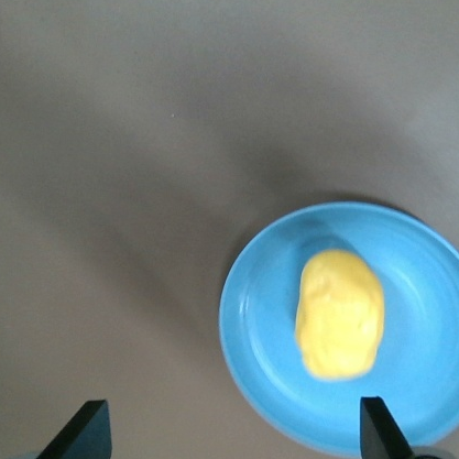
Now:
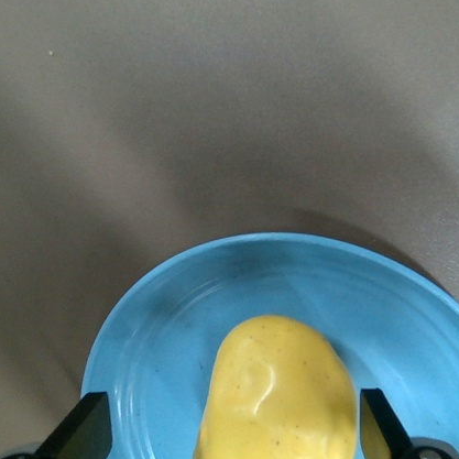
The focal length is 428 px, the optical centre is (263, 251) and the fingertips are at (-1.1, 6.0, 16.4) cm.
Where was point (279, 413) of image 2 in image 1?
[341, 297]
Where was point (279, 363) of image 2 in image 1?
[337, 273]
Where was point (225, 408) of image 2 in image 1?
[311, 298]
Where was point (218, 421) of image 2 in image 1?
[308, 306]
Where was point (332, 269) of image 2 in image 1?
[360, 221]
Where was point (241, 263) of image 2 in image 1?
[306, 225]
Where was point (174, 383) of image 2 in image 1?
[271, 304]
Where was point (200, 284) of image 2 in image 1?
[283, 241]
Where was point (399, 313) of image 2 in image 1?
[401, 241]
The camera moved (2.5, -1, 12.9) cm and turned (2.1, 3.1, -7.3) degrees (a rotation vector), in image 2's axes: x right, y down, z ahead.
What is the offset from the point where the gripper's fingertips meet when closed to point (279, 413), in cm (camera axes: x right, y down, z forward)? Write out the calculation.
Match in image 1: (341, 297)
Lens distortion: small
With the camera's turn undone = (341, 297) rotated by (-2.1, -3.1, 7.3) degrees = (310, 321)
Shift in y = 321 - 413 = -92 px
Pixels from centre = 321 - 251 = 70 px
Depth = (focal length × move down - pixels from centre × move ahead) / shift = (428 × (-1) - 70 × 12.9) / (-92) = (-428 - 903) / (-92) = -1331 / (-92) = 14.5 cm
Right of the camera = (x - centre x) × depth / focal length = (279 - 263) × 14.5 / 428 = 0.5 cm
Down from the camera = (y - centre y) × depth / focal length = (413 - 251) × 14.5 / 428 = 5.5 cm
Offset = (right, down, depth) - fingertips = (0.5, 5.5, 14.5) - (-1.1, 6.0, 16.4) = (1.6, -0.5, -1.9) cm
Between the fingers? yes
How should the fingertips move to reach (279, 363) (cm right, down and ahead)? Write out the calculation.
Match in image 1: (337, 273)
Lens distortion: small
With the camera's turn undone = (337, 273) rotated by (-2.1, -3.1, 7.3) degrees = (309, 296)
Shift in y = 296 - 363 = -67 px
Pixels from centre = 296 - 251 = 45 px
Depth = (focal length × move down - pixels from centre × move ahead) / shift = (428 × (-1) - 45 × 12.9) / (-67) = (-428 - 580.5) / (-67) = -1008.5 / (-67) = 15.1 cm
Right of the camera = (x - centre x) × depth / focal length = (279 - 263) × 15.1 / 428 = 0.6 cm
Down from the camera = (y - centre y) × depth / focal length = (363 - 251) × 15.1 / 428 = 4.0 cm
Offset = (right, down, depth) - fingertips = (0.6, 4.0, 15.1) - (-1.1, 6.0, 16.4) = (1.7, -2.0, -1.3) cm
Between the fingers? no
